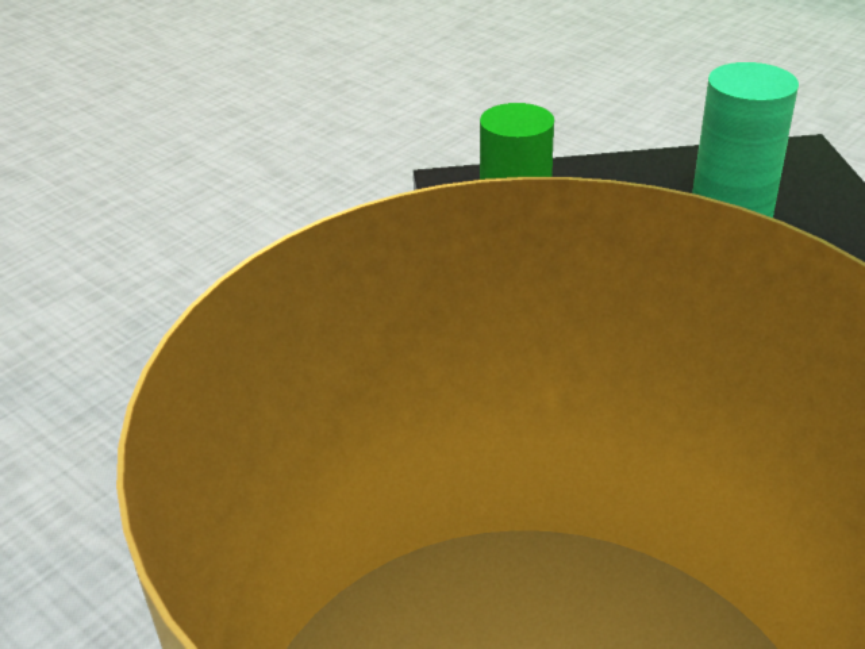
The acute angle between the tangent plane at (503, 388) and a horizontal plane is 89°.
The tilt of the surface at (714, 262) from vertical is 1°.
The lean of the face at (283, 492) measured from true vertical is 1°.
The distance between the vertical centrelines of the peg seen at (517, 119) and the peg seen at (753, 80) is 0.08 m.
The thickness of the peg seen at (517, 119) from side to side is 0.02 m.
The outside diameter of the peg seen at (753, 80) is 0.03 m.
